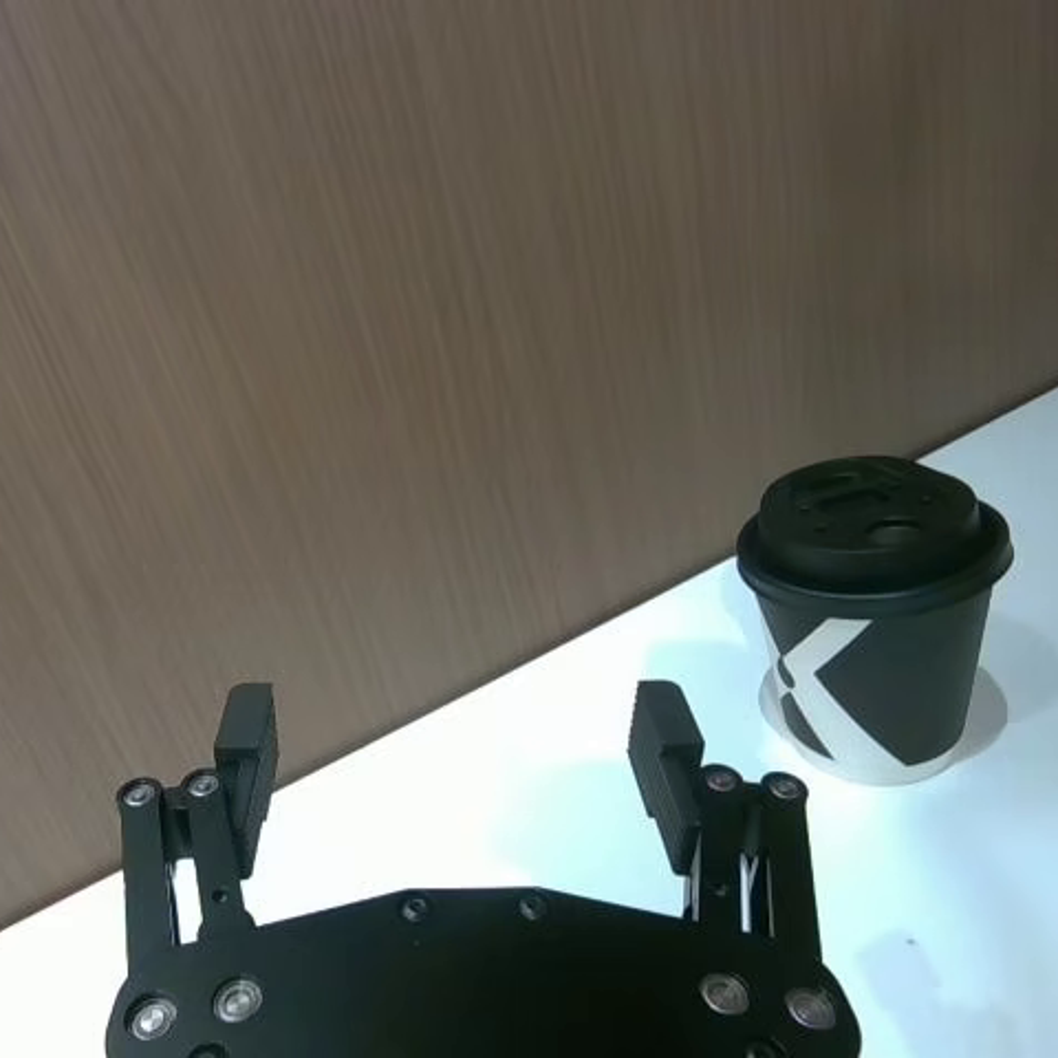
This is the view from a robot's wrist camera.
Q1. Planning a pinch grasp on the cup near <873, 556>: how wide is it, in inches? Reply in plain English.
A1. Measured across, the cup near <873, 556> comes to 3.3 inches.

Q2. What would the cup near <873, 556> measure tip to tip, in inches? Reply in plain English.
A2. Physically, the cup near <873, 556> is about 4.9 inches in length.

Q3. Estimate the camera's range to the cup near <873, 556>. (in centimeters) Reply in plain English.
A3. In this image, the depth of the cup near <873, 556> is roughly 28.7 centimeters.

